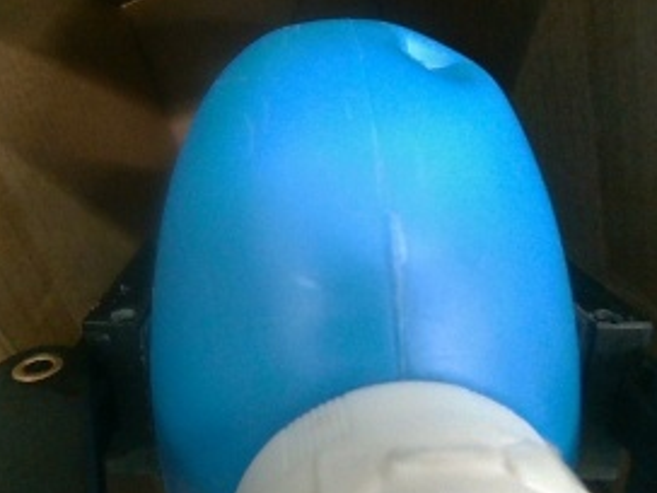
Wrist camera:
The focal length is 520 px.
Along the viewing direction, how far away is the spot at pixel (365, 349)?
6.3 cm
How far into the scene is the spot at pixel (230, 366), counting from the camera?
6.6 cm
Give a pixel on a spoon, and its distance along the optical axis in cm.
not in the image
Point to a blue bottle, then give the depth in cm.
(363, 230), 6.4 cm
